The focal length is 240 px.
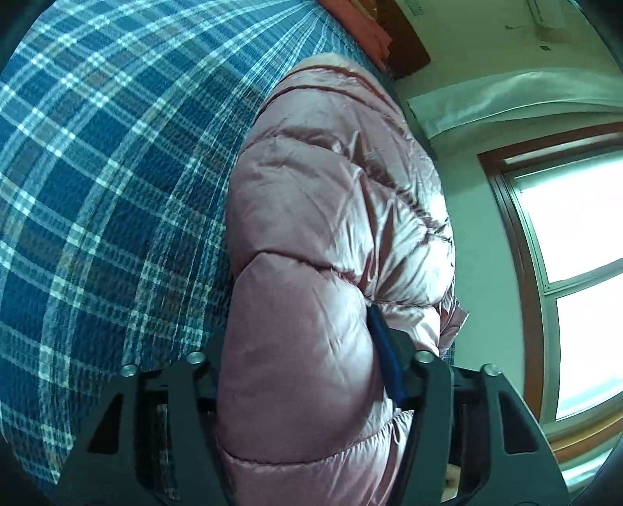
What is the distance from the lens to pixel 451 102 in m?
0.658

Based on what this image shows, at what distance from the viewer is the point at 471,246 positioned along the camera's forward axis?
74.6 cm

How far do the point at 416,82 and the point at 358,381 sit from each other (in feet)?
5.947

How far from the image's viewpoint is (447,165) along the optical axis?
0.891 meters

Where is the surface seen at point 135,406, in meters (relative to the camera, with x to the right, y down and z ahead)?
(-0.047, 0.042, 0.042)

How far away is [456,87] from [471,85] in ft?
0.207

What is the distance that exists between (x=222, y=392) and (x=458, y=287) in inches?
34.31

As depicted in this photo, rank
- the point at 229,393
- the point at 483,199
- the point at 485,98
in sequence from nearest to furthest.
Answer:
1. the point at 229,393
2. the point at 485,98
3. the point at 483,199

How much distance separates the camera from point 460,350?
663 mm

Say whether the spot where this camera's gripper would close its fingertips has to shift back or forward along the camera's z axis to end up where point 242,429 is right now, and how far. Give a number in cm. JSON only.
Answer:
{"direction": "back", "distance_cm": 7.2}

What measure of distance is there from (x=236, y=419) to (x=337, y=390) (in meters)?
0.034

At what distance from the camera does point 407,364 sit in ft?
0.233

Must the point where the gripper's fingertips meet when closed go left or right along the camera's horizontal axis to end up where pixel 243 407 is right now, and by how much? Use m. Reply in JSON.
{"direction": "left", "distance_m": 0.021}

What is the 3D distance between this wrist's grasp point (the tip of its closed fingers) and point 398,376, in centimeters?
6.9

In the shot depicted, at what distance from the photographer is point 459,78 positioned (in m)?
1.010

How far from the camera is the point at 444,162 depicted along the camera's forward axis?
0.902 meters

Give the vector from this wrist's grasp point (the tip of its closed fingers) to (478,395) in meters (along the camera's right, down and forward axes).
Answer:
(0.056, 0.013, -0.076)

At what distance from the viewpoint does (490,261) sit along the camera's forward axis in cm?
68.9

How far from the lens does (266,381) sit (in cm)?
6.7

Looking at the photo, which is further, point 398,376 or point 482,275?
point 482,275

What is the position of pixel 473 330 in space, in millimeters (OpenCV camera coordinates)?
(560, 265, 658)

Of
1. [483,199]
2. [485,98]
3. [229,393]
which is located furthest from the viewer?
[483,199]

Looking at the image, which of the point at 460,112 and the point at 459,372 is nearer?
the point at 459,372

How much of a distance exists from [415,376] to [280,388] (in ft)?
0.144

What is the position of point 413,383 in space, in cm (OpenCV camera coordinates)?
(3.3, 4.2, 6.5)
